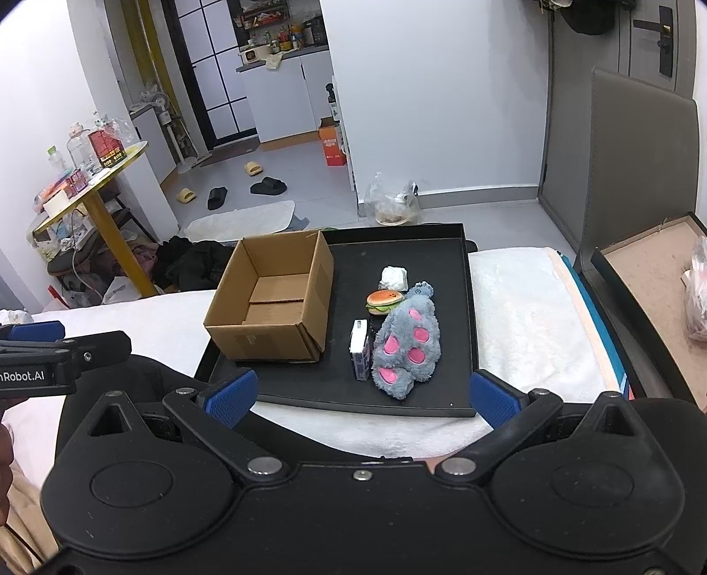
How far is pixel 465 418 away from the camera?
0.385m

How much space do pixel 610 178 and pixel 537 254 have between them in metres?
0.223

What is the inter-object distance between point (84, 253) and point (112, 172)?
0.599m

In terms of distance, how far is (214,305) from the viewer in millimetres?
458

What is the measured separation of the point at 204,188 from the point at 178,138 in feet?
3.192

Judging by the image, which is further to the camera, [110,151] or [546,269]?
[110,151]

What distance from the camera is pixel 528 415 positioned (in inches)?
2.91

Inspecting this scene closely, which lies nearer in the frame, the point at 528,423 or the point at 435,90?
the point at 528,423

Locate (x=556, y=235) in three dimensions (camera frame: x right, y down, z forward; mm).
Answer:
(871, -257, 1294)

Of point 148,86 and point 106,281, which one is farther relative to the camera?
point 148,86

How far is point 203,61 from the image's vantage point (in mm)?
2211

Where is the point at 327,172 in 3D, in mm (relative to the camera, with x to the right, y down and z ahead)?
(-226, -755, 1969)

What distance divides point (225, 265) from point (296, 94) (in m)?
1.670

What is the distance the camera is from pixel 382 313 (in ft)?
1.578

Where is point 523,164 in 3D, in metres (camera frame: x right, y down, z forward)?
(0.775, -0.619, 1.373)

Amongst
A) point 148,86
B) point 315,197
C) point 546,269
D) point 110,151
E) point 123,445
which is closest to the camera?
point 123,445

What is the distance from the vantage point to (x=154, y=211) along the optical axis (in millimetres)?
1553

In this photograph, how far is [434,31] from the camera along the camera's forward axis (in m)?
0.948

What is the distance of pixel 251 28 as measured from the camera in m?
1.973

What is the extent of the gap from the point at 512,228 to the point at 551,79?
28.80 inches

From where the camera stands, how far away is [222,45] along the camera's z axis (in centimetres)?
212.8

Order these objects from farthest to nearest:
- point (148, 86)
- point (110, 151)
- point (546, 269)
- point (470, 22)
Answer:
point (148, 86)
point (470, 22)
point (110, 151)
point (546, 269)

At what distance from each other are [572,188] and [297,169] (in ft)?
5.509
